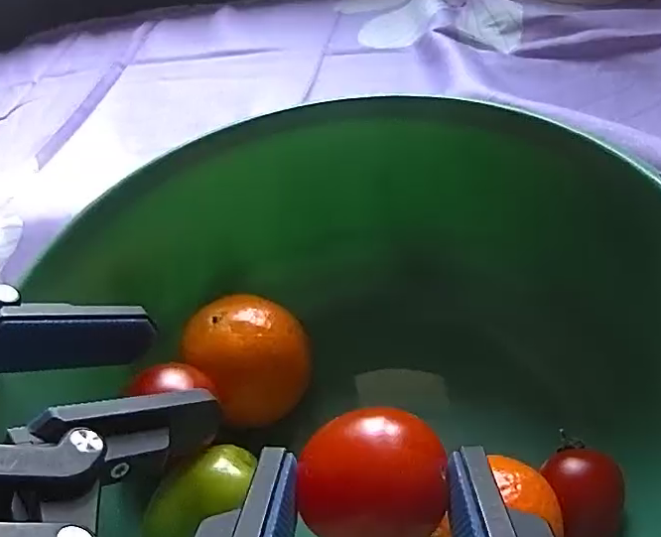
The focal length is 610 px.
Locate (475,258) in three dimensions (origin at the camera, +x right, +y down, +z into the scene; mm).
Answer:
(53, -4, 220)

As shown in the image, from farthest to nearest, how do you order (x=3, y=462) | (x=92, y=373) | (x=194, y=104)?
1. (x=194, y=104)
2. (x=92, y=373)
3. (x=3, y=462)

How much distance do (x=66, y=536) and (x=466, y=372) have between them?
0.151 metres

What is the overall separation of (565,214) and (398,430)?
0.107m

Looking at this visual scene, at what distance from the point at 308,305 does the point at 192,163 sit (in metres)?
0.070

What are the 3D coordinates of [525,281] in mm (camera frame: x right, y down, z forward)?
(69, 4, 208)

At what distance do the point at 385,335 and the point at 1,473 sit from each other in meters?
0.154

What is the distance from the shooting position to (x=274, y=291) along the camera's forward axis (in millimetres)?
235

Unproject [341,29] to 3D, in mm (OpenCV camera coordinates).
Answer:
(7, -178, 432)

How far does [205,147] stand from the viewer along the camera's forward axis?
0.687 ft

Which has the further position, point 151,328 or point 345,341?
point 345,341

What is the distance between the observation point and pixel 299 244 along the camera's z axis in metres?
0.234

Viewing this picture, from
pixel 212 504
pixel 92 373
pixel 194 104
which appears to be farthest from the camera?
pixel 194 104

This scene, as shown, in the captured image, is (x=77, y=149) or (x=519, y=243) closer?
(x=519, y=243)

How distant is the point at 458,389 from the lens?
207mm

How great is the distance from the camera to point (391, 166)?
219 mm

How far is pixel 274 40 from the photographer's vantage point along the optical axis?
437 millimetres

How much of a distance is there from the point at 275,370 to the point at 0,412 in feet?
0.283

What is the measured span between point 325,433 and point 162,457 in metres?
0.044

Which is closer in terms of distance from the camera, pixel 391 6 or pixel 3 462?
pixel 3 462

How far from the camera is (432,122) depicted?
206mm

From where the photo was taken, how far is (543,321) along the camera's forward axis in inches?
8.01

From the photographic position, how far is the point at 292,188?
224 mm
